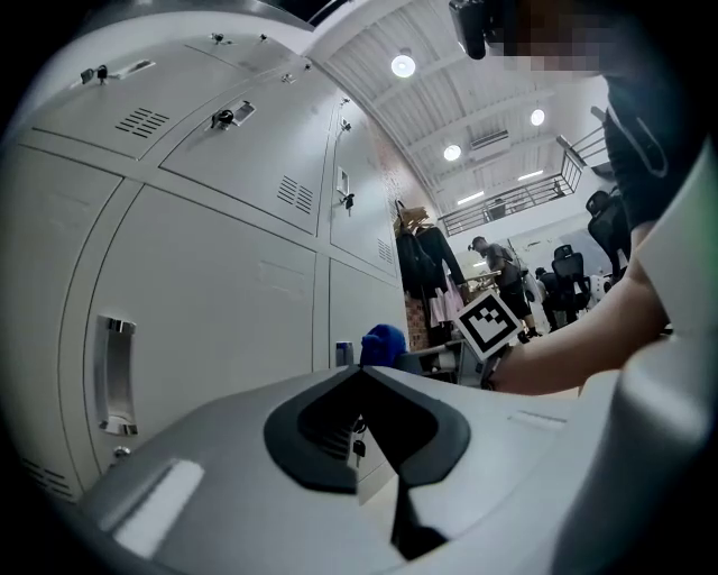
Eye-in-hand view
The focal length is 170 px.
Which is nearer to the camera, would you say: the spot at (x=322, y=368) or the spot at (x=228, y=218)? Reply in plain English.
Checking the spot at (x=322, y=368) against the spot at (x=228, y=218), the one with less depth is the spot at (x=228, y=218).
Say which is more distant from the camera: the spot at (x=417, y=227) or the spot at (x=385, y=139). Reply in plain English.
Between the spot at (x=385, y=139) and the spot at (x=417, y=227), the one that lies farther from the camera is the spot at (x=385, y=139).
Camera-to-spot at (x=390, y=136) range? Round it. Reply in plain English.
The depth at the spot at (x=390, y=136) is 3.4 metres.
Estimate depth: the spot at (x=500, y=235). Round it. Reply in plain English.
The distance between the camera and the spot at (x=500, y=235) comes out to 3.5 metres.
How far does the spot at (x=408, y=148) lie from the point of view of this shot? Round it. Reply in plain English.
The photo places the spot at (x=408, y=148) at a depth of 3.6 metres.
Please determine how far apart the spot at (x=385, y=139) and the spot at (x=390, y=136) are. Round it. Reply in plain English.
The spot at (x=385, y=139) and the spot at (x=390, y=136) are 0.4 metres apart.
